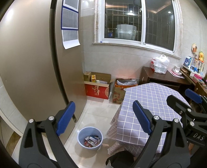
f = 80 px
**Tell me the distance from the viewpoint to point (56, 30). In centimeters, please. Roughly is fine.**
~42 centimeters

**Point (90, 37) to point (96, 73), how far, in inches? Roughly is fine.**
~25 inches

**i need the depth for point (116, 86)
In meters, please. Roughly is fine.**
~1.16 meters

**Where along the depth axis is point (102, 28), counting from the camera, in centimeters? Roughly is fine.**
~112 centimeters

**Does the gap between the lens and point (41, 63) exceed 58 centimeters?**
No

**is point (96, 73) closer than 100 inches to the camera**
Yes

